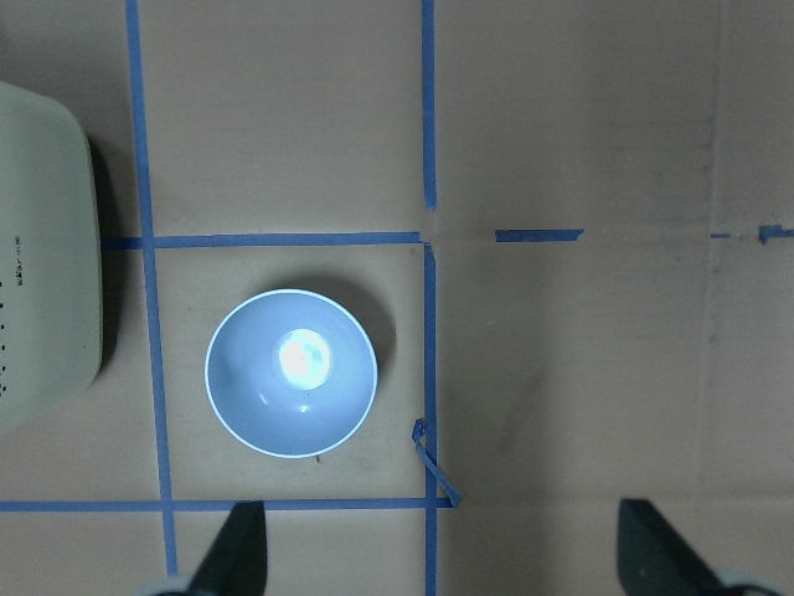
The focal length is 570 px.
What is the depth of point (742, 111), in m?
0.468
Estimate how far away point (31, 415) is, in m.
0.408
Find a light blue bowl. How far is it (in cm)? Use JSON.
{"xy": [290, 366], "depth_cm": 50.0}
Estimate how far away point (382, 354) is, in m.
0.503
